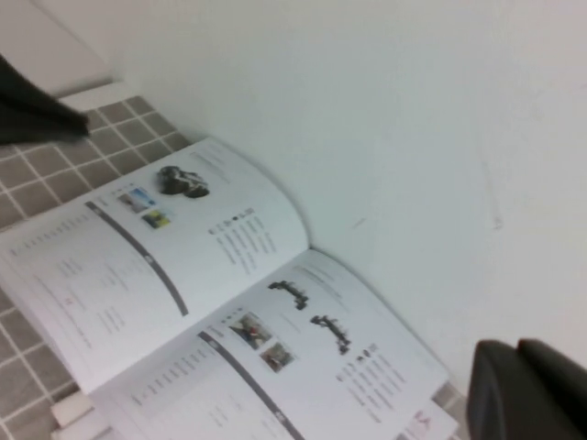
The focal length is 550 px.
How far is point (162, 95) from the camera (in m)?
0.741
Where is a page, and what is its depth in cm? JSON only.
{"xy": [115, 270], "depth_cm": 53.8}
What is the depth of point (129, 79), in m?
0.781
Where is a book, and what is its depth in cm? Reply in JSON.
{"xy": [176, 286], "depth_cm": 54.7}
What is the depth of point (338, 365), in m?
0.542
